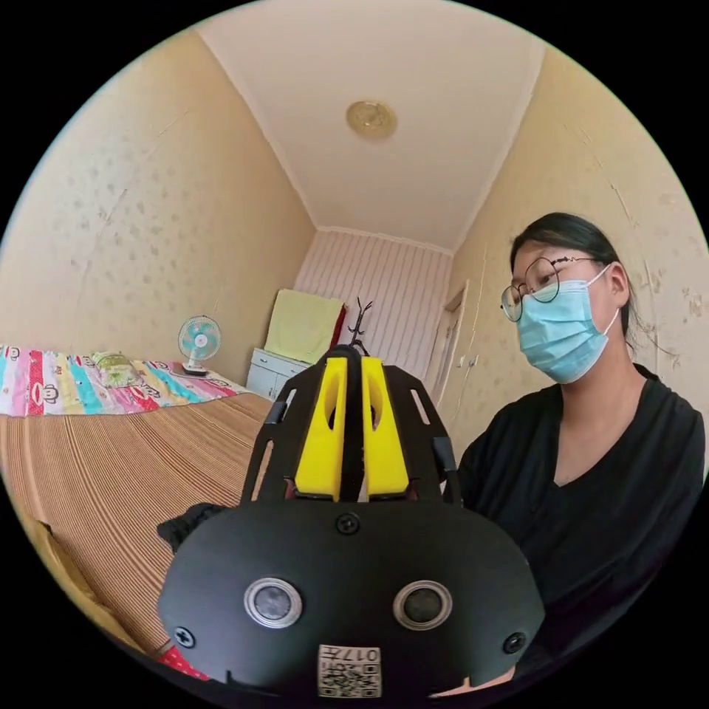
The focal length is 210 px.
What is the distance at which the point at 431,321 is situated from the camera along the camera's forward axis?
3.017 metres

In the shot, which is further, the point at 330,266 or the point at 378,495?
the point at 330,266

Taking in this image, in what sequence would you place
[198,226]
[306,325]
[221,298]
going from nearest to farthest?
[198,226] < [221,298] < [306,325]

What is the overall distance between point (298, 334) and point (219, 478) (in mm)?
2390

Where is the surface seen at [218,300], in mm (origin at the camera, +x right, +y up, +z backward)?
(-1506, 676, -1913)

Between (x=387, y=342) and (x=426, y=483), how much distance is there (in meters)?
3.046

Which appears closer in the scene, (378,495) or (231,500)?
(378,495)

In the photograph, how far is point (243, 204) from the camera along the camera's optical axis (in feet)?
5.492

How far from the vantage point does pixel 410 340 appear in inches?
119.53

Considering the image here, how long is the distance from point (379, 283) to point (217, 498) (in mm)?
3212

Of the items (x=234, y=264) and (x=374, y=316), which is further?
(x=374, y=316)

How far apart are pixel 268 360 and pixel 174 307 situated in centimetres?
146.0

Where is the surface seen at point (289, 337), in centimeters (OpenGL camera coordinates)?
(-96.1, 35.9, -285.0)

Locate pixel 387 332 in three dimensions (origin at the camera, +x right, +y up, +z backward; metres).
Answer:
(0.439, 0.443, -3.065)

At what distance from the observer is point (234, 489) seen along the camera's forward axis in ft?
1.990

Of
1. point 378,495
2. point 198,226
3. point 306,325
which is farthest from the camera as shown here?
point 306,325

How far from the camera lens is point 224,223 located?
5.145ft

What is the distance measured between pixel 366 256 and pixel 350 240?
44.5cm

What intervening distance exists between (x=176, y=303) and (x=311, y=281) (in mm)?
2167

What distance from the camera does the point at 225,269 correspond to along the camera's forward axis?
72.70 inches

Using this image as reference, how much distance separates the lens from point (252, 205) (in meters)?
1.793

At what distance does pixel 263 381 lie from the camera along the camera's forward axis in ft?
8.919

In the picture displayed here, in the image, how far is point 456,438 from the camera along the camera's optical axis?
4.794 feet
